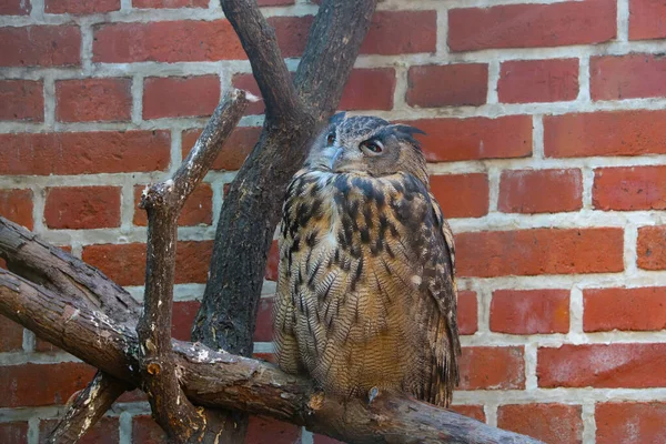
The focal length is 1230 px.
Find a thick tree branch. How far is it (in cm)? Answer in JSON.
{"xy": [163, 276], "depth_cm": 143.2}
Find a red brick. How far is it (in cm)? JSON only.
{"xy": [540, 252], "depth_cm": 191.6}
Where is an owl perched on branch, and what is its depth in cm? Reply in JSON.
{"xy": [367, 269], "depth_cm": 165.2}
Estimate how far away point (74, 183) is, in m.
1.95
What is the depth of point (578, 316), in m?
1.90
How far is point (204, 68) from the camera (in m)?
1.98
